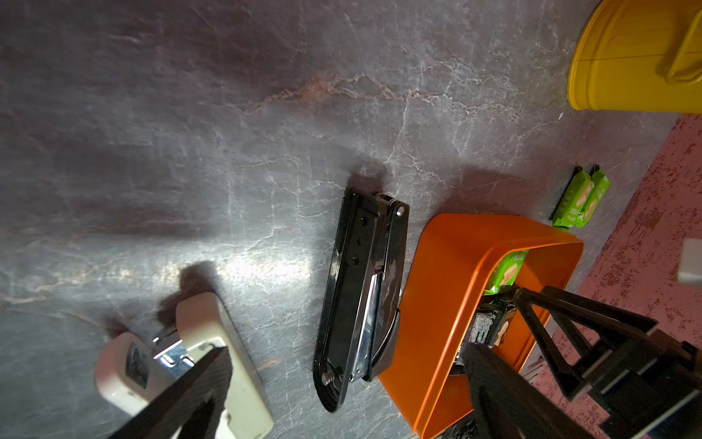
The yellow pen bucket located at (638, 56) would end up on which side, right or left, if the picture were turned through 360°?
Options: right | left
=> right
Poking the yellow pen bucket located at (638, 56) so it moves away from the image's vertical centre line: left or right side?
Options: left | right
=> left
